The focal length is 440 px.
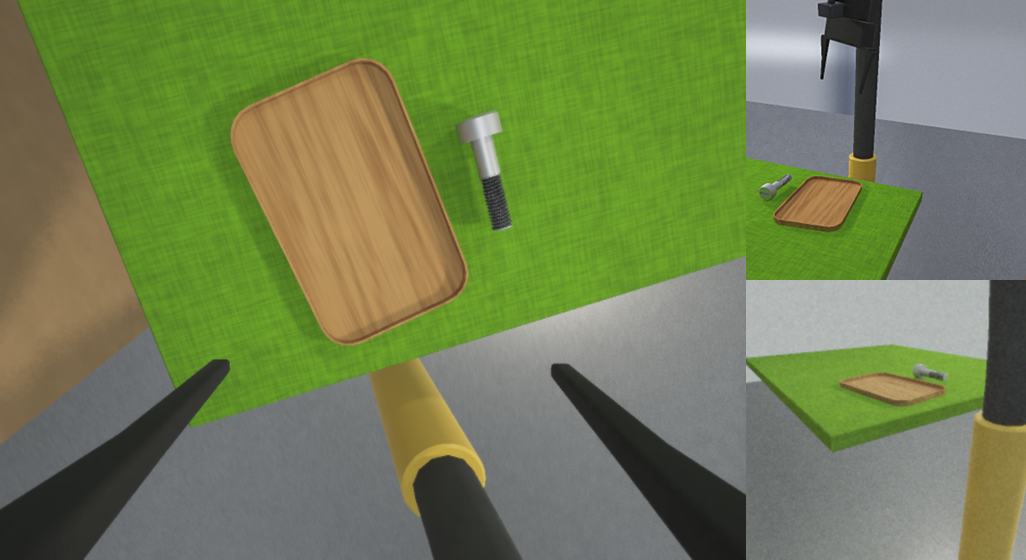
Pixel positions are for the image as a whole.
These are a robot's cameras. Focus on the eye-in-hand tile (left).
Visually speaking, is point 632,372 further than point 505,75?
Yes

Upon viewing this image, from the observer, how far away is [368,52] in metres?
0.39

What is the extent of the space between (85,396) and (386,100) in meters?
1.39

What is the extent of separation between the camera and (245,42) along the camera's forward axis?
376 millimetres

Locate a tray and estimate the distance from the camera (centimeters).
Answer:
(351, 200), 40.9 centimeters

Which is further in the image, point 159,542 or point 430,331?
point 159,542

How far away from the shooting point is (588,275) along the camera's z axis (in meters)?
0.46

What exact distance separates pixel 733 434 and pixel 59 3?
2221 millimetres

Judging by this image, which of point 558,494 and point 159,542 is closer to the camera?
point 159,542

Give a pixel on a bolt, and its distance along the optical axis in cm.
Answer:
(488, 163), 39.2 cm

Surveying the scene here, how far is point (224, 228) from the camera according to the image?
403mm

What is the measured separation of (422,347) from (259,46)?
12.34 inches

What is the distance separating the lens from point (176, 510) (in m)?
1.45

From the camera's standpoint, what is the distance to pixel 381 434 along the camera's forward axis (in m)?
1.49

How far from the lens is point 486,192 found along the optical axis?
1.324 feet

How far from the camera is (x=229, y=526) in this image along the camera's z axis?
4.860 ft

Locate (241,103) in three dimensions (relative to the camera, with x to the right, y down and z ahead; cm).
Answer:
(-11.4, -15.4, 38.4)

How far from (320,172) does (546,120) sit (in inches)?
8.70

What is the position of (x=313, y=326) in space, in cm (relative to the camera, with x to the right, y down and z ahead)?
(-5.7, 4.5, 43.0)
